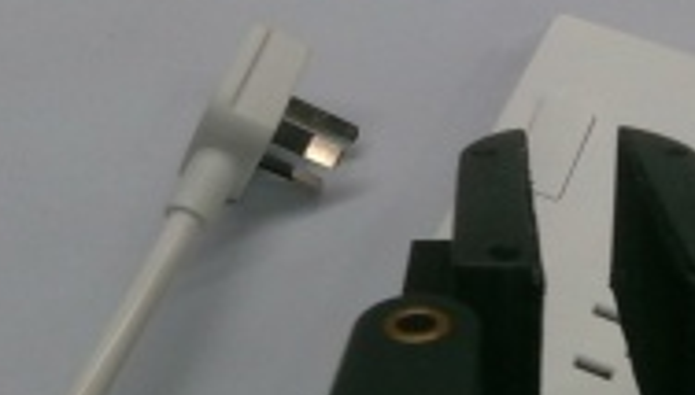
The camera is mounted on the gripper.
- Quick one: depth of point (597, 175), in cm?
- 18.2 centimetres
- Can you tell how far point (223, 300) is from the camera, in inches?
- 7.8 inches
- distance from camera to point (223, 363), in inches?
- 7.4 inches
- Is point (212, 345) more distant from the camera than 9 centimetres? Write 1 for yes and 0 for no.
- 1
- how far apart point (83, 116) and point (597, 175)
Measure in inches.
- 5.5 inches
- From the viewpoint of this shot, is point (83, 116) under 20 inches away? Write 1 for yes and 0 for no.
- 1
